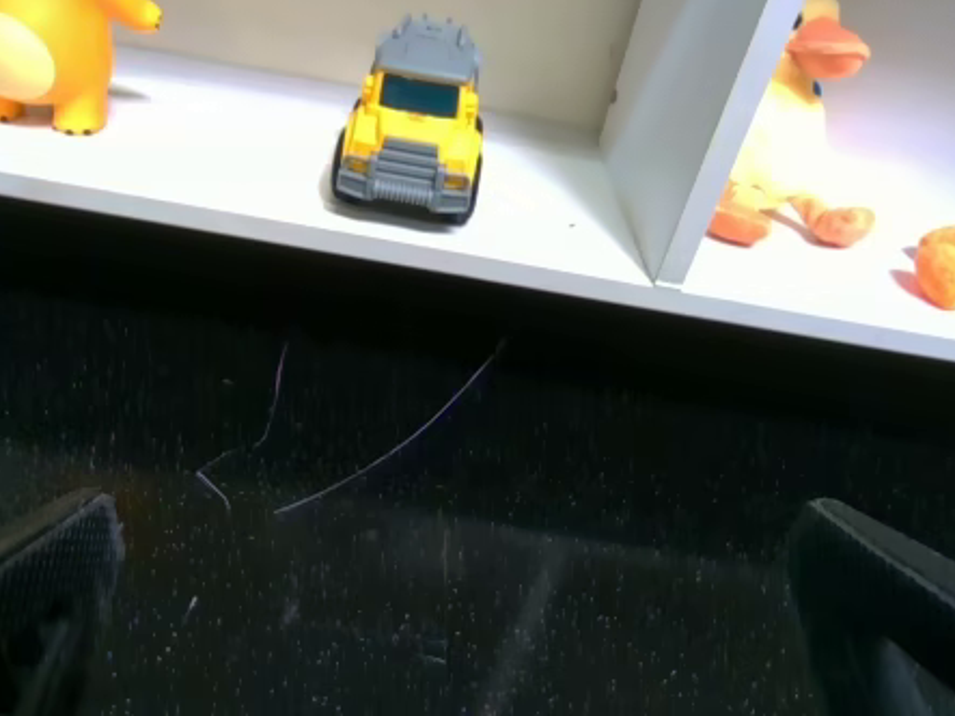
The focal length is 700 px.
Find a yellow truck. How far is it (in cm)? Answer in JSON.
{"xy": [417, 117], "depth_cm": 28.5}
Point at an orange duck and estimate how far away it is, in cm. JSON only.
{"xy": [42, 29], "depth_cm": 29.8}
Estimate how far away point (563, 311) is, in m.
0.447
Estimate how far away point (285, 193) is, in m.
0.314
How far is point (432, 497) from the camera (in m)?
0.305
